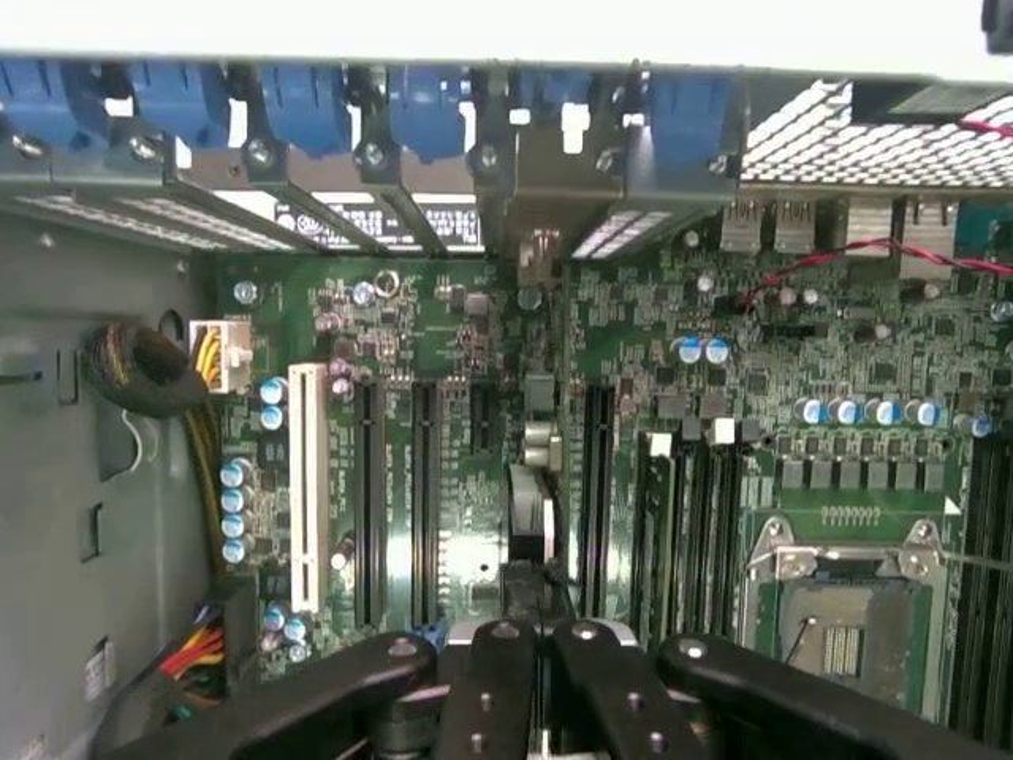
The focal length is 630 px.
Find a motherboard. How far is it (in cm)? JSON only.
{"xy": [754, 452], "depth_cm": 22.6}
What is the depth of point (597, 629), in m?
0.110
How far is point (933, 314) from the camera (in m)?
0.223
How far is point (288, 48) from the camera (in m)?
0.069
